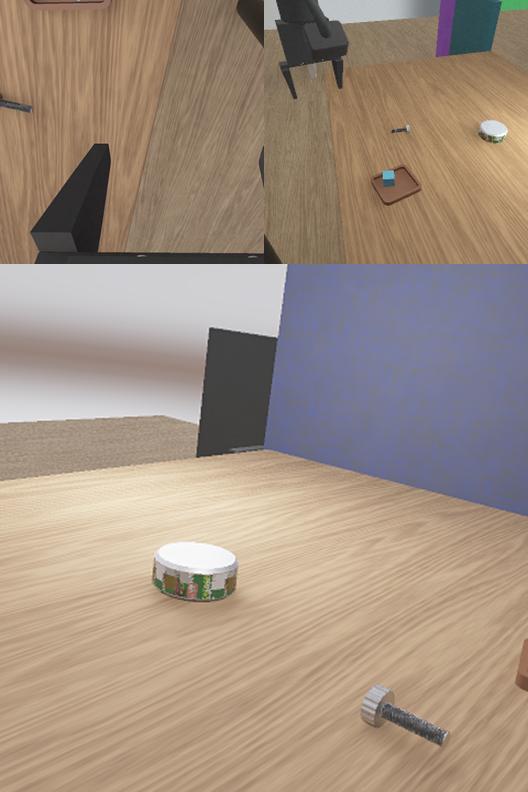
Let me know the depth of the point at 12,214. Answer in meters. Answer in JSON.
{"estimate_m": 0.66}
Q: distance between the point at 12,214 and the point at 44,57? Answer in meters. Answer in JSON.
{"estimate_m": 0.39}
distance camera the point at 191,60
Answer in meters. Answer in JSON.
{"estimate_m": 1.18}
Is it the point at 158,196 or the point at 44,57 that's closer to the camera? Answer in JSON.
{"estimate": "point at 44,57"}
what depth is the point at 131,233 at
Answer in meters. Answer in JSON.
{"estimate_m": 1.93}
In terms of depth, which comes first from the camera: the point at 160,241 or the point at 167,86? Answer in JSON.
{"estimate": "point at 167,86"}
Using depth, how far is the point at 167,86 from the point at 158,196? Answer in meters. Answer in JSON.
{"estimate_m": 0.73}
